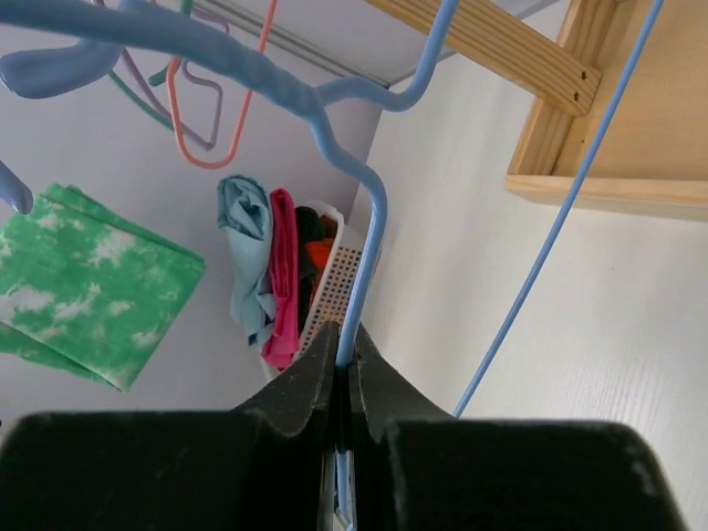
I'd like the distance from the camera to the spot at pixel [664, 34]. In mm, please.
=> The depth is 397 mm.
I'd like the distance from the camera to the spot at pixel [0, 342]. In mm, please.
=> The depth is 560 mm.
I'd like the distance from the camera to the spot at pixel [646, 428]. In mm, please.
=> The depth is 327 mm.
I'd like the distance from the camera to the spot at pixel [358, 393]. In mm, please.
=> The depth is 86 mm.
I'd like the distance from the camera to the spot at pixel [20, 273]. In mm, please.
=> The depth is 577 mm.
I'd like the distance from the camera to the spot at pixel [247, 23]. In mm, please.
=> The depth is 884 mm.
